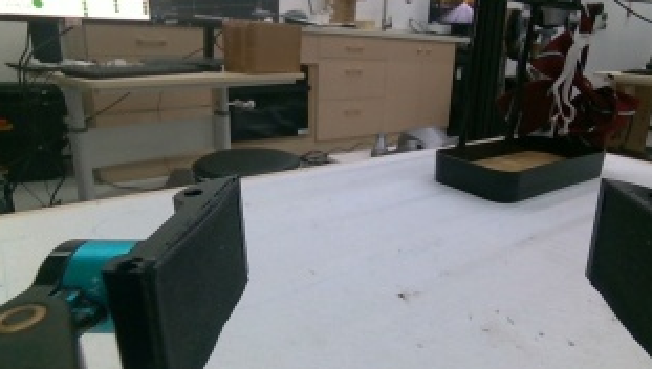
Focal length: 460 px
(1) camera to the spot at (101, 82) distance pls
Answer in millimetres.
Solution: 1293 millimetres
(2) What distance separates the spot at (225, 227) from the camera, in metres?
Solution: 0.09 metres
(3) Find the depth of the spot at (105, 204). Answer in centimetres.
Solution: 39 centimetres
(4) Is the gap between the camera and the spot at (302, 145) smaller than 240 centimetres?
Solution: no
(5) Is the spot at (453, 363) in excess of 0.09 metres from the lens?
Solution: yes
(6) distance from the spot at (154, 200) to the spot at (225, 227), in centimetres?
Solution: 33 centimetres
